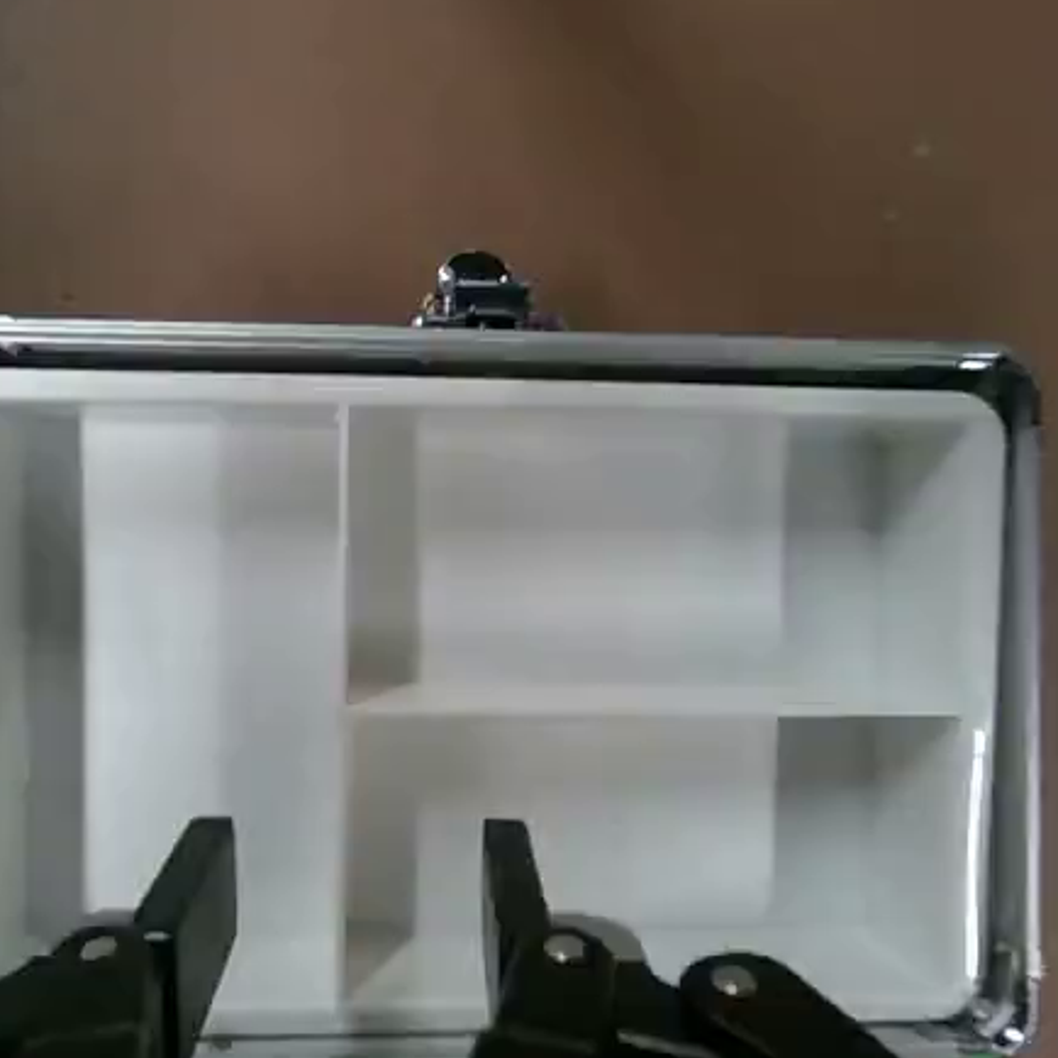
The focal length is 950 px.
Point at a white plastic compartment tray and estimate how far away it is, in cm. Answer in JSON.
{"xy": [676, 625], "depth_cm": 23.2}
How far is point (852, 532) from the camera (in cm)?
23.3
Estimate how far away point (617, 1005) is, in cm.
10.3
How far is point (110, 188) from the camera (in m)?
0.315
